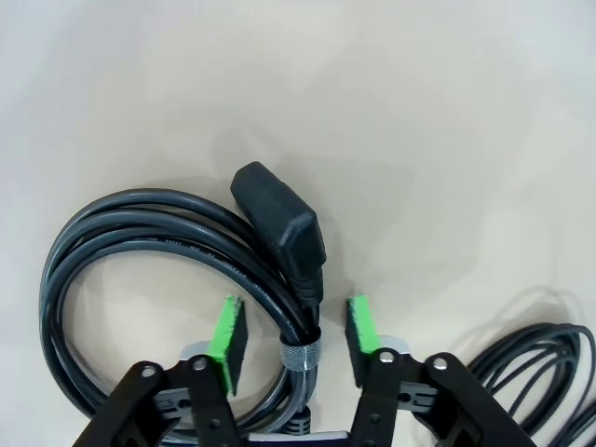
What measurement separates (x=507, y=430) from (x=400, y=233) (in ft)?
0.32

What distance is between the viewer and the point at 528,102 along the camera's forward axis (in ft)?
0.45

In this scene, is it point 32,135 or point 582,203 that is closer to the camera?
point 32,135

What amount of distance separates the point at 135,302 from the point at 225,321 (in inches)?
2.07

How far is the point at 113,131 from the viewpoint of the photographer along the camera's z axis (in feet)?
0.42

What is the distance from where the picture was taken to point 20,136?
12.1cm

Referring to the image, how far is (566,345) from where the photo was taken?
0.17 meters

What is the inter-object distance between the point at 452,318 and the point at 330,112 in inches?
4.71

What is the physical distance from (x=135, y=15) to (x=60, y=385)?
191mm

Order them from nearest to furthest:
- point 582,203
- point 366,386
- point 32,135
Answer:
point 366,386 → point 32,135 → point 582,203

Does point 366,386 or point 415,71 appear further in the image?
point 415,71

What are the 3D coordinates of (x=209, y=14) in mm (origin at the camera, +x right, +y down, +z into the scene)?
(-37, -89, 118)

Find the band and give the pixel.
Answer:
(300, 356)

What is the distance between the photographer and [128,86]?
0.12m

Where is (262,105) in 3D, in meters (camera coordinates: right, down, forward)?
(-0.014, -0.050, 0.130)

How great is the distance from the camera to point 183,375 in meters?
0.10

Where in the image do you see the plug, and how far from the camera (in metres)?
(280, 219), 0.105 metres

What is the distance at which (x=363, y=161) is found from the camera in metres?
0.14

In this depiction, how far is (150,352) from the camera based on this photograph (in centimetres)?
15.3
